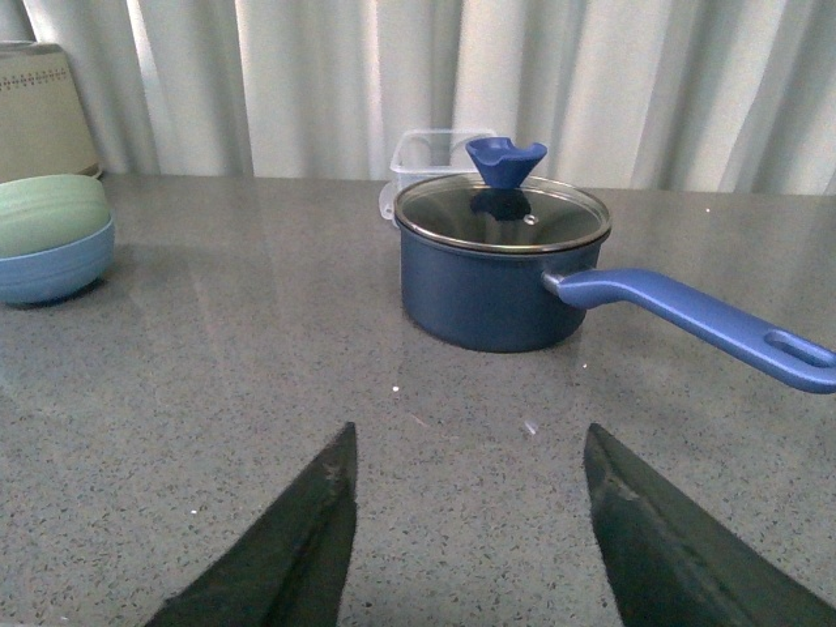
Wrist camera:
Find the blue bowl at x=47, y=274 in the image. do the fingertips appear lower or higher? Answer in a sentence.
In the image, the fingertips appear lower than the blue bowl at x=47, y=274.
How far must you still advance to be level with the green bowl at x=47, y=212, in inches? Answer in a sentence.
Measured along the approach axis, the fingertips are short of the green bowl at x=47, y=212 by 12.7 in.
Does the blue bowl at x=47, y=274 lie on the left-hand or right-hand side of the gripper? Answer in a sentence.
Aligning the TCP with the blue bowl at x=47, y=274 requires a shift to the left.
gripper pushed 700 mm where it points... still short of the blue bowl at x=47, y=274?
no
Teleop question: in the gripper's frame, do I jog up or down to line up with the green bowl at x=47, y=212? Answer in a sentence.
In the end effector's frame, the vertical direction toward the green bowl at x=47, y=212 is down.
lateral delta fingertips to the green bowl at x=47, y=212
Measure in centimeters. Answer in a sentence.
Measured sideways from the fingers, the position of the green bowl at x=47, y=212 is 30.6 cm left.
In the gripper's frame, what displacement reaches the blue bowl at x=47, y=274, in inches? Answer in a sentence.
The fingertips will meet the blue bowl at x=47, y=274 after a gripper-frame move of 12.0 in left, 4.1 in down and 11.7 in forward.
